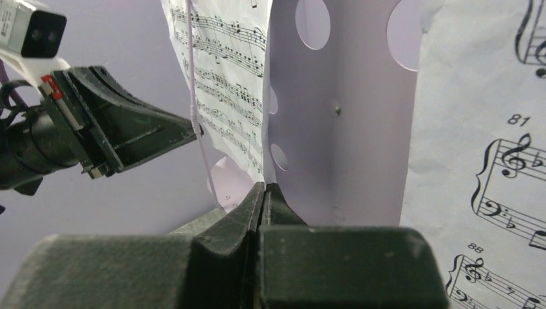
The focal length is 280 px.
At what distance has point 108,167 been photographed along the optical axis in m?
0.257

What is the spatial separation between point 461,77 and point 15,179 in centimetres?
35.9

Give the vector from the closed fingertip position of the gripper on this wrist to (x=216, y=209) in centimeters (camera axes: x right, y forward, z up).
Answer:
(-17.4, 66.0, -14.4)

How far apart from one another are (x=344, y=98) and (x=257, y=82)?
53mm

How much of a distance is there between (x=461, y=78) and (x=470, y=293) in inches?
2.77

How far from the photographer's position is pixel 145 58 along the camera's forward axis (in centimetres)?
54.4

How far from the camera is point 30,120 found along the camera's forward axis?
0.827ft

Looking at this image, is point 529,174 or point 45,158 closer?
point 529,174

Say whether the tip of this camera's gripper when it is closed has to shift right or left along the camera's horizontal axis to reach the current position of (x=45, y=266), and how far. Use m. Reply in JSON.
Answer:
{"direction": "left", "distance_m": 0.020}

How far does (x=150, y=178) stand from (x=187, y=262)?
28.20 inches

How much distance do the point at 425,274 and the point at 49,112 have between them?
0.295 meters

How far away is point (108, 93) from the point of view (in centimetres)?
25.4

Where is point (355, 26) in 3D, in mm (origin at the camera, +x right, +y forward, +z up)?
(26, 95, 43)

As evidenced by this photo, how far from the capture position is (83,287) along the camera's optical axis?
0.029m

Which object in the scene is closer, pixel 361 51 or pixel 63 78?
pixel 361 51

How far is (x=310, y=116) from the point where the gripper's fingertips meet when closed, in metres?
0.044

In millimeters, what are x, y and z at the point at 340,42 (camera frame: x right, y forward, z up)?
(23, 103, 41)

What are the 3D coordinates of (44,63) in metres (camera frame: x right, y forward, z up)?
(-0.206, 0.244, 0.079)

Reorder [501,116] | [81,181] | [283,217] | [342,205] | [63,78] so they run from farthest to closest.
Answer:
[81,181] > [63,78] > [342,205] > [283,217] > [501,116]

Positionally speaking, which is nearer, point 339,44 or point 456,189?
point 456,189

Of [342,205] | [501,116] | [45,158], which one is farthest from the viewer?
[45,158]

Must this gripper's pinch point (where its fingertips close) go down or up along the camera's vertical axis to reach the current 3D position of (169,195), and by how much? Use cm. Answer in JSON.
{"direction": "down", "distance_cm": 9.2}

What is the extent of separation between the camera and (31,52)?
0.232 metres

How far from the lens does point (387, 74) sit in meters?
0.090

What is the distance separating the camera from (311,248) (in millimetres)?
32

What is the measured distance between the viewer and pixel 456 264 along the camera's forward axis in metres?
0.091

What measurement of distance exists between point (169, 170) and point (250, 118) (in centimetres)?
58.5
